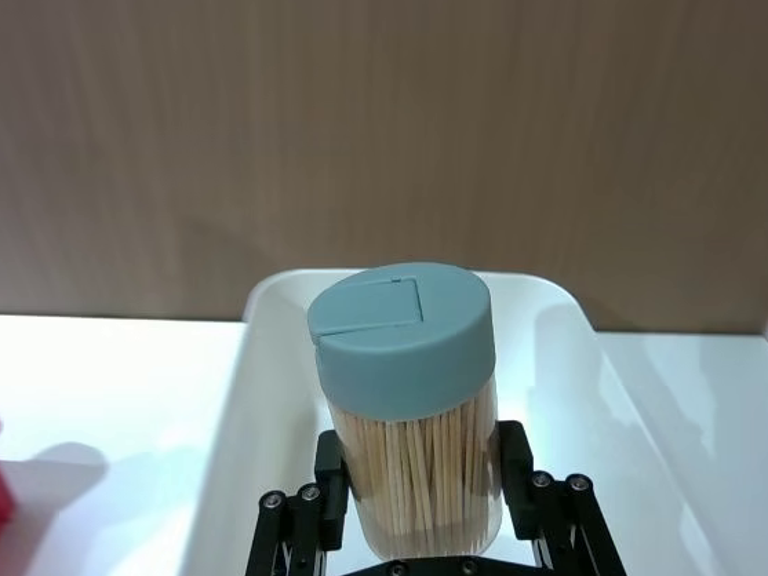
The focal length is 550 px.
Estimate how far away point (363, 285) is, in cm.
14.0
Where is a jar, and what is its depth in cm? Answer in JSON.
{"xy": [401, 331], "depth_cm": 11.9}
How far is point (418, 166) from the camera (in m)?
0.384
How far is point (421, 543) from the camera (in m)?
0.141
